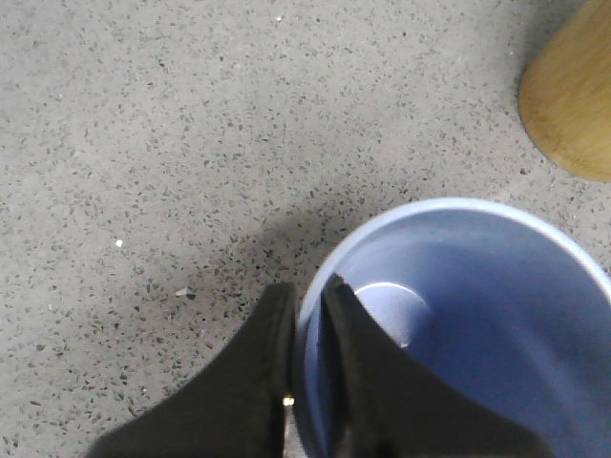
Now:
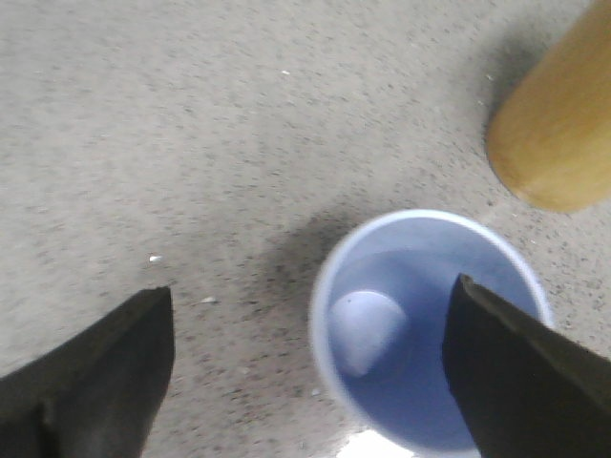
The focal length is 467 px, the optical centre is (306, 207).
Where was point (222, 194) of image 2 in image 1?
[200, 164]
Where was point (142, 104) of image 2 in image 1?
[104, 57]
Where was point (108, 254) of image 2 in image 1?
[60, 237]
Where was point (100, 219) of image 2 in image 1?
[51, 195]
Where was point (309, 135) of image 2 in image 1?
[306, 94]
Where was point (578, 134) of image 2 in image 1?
out of view
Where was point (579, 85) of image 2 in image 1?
out of view
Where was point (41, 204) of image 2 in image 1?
out of view
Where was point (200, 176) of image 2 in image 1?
[174, 143]
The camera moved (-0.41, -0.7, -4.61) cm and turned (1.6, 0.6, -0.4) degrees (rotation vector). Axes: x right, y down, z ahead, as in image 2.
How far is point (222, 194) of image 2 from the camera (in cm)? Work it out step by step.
Same point in image 1: (200, 164)
Lens distortion: small
Without the rotation = (200, 164) rotated by (-1.6, -0.6, 0.4) degrees = (195, 176)
Shift in x = 195 − 222 = -27 px
Pixels from centre = 195 − 306 = -111 px
Depth = (focal length × move right − pixels from centre × move ahead) ÷ shift = (467 × (-0.41) − (-111) × (-4.61)) ÷ (-27) = (-191.47 − 511.71) ÷ (-27) = -703.18 ÷ (-27) = 26.0 cm
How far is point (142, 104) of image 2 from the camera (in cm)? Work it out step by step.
Same point in image 1: (104, 57)
Lens distortion: small
Without the rotation = (104, 57) rotated by (-1.6, -0.6, 0.4) degrees = (101, 69)
Shift in x = 101 − 142 = -41 px
Pixels from centre = 101 − 306 = -205 px
Depth = (focal length × move right − pixels from centre × move ahead) ÷ shift = (467 × (-0.41) − (-205) × (-4.61)) ÷ (-41) = (-191.47 − 945.05) ÷ (-41) = -1136.52 ÷ (-41) = 27.7 cm
